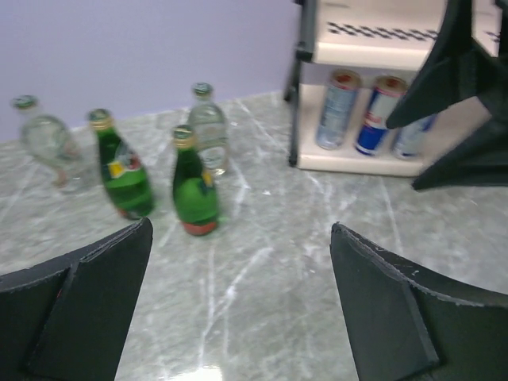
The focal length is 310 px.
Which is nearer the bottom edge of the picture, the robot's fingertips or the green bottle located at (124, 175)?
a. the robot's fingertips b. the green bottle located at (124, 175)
a. the robot's fingertips
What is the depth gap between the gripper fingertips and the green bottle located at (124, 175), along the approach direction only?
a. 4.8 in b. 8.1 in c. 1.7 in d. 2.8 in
b. 8.1 in
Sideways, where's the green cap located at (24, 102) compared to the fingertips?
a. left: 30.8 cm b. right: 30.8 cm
a. left: 30.8 cm
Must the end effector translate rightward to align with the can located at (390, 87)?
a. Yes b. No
a. Yes
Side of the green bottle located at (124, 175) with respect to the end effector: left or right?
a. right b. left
b. left
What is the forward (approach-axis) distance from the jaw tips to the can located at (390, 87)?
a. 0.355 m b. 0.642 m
a. 0.355 m
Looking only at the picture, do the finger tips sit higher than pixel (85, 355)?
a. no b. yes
b. yes
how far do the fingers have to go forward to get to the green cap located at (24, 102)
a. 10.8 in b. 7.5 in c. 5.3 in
a. 10.8 in
